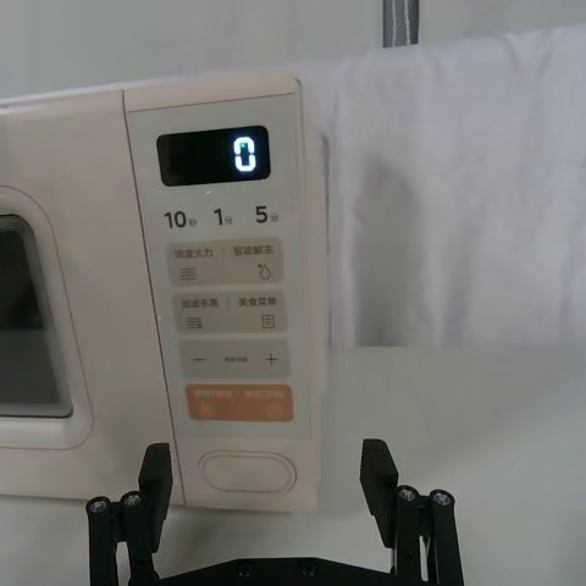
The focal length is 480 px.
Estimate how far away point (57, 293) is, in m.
0.259
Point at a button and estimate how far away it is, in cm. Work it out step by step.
Location: (247, 471)
Edges: (199, 470), (295, 473)
Apparent span = sqrt((295 - 199)**2 + (473 - 470)**2) = 96 px
True span ~ 5.6 cm
Distance from the camera = focal length * true span / apparent span = 480 * 5.6 / 96 = 28.0 cm
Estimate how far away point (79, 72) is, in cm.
67.6
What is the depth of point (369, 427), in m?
0.378
